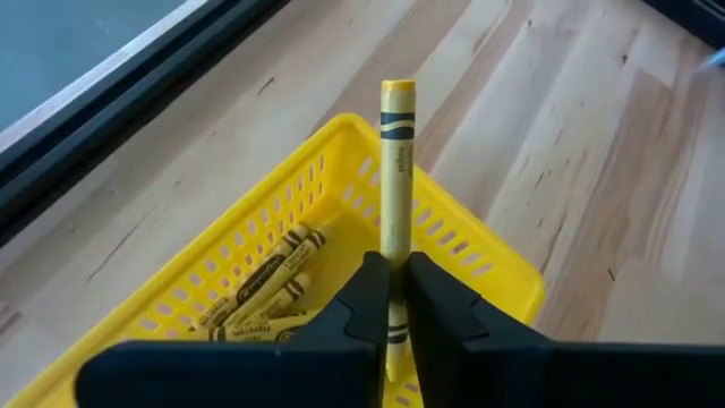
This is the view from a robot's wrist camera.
how far away is the yellow bin at column 482, row 264 from the camera in this shot
I need it in cm. Leave out the unit. 16.1
Is the point at column 84, row 37 farther from the camera than the yellow crayon at column 394, row 180, or is it the other way around? point at column 84, row 37
quick check: the point at column 546, row 128 or the point at column 692, row 107 closer to cam? point at column 546, row 128
Between the point at column 376, row 60 and the point at column 114, row 343, which is nearer the lens? point at column 114, row 343
